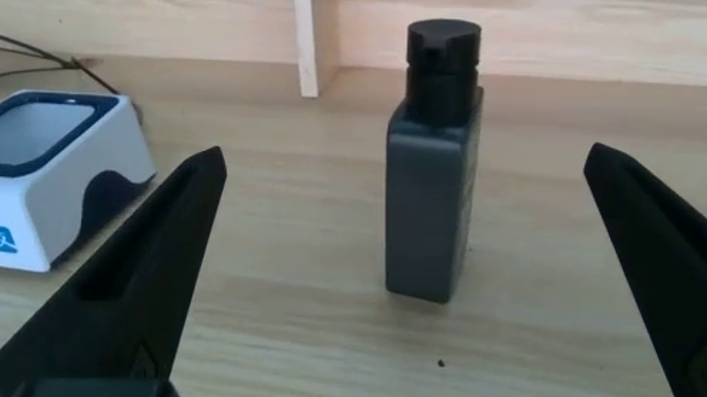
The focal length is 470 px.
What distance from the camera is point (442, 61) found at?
17.8cm

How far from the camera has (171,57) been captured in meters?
0.598

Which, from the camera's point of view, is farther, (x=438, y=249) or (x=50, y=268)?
(x=50, y=268)

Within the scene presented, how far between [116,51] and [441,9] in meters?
0.429

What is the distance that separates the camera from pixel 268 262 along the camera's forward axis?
0.900ft

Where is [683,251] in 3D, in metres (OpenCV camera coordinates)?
(0.060, 0.010, 0.082)

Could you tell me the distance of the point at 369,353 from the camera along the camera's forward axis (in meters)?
0.222

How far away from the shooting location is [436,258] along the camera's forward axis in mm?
222

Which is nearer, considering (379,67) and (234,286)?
(234,286)

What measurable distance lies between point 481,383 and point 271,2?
47.6 cm

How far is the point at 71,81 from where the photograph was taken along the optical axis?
53.7cm

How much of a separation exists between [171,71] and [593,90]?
479 millimetres

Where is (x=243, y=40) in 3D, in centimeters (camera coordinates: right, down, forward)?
(-13.5, -19.5, 56.6)

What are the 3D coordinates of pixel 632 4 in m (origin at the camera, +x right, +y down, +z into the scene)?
(0.285, -0.199, 0.449)

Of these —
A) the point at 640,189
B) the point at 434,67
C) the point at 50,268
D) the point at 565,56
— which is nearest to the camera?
the point at 640,189

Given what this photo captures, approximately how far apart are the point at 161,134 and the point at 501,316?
0.328 meters

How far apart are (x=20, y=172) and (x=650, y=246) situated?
0.933 ft

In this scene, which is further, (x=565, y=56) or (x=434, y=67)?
(x=565, y=56)

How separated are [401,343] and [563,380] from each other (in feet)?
0.244

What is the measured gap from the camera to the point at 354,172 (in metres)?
0.350

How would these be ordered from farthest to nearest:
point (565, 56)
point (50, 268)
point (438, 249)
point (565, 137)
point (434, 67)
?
point (565, 56) > point (565, 137) > point (50, 268) > point (438, 249) > point (434, 67)

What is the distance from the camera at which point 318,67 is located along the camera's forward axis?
1.532 feet

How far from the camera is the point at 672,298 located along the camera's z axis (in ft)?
0.275
